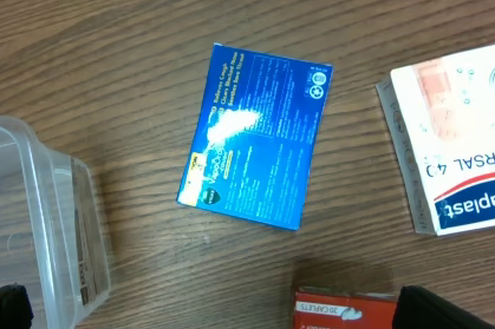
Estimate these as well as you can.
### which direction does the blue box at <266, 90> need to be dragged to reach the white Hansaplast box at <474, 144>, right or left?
Right.

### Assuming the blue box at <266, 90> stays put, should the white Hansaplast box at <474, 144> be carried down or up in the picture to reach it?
Up.

